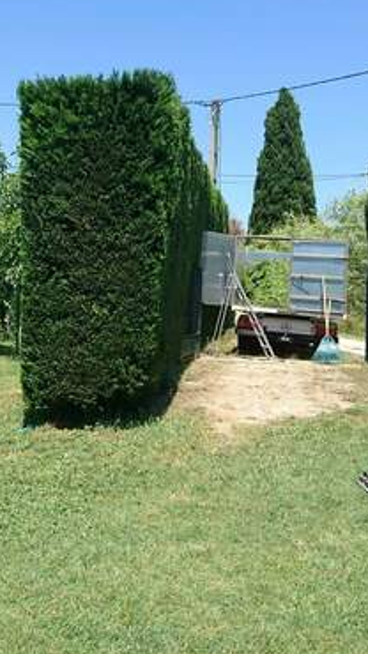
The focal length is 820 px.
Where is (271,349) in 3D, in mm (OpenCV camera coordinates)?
(1588, 389, 15097)

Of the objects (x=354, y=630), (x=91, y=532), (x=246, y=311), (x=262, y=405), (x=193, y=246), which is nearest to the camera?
(x=354, y=630)

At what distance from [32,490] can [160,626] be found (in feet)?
7.81

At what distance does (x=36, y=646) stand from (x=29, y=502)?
84.7 inches

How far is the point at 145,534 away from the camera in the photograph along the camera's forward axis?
523 cm

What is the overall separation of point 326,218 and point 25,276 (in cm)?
3164

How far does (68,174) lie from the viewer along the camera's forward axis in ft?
25.9

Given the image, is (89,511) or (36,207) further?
(36,207)

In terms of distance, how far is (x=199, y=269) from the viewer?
14.3 meters

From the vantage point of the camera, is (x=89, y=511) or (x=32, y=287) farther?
(x=32, y=287)

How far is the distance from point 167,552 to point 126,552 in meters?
0.24

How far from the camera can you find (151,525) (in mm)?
5402

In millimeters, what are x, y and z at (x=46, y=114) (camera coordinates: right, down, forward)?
(-1359, -2116, 7903)

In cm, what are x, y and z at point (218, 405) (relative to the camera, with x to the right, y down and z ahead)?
(37, 86, 913)

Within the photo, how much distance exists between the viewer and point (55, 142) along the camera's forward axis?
7.92m

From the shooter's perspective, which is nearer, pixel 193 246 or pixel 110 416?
pixel 110 416

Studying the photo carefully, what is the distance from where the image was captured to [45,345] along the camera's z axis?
26.3 ft

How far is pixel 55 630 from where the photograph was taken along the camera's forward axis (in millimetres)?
3889

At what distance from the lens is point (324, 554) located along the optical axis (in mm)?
4942

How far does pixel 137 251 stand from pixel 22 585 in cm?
414

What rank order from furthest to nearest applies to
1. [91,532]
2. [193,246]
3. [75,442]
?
[193,246]
[75,442]
[91,532]

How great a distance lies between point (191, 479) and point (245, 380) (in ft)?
14.4

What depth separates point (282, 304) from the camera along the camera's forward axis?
20.6 m
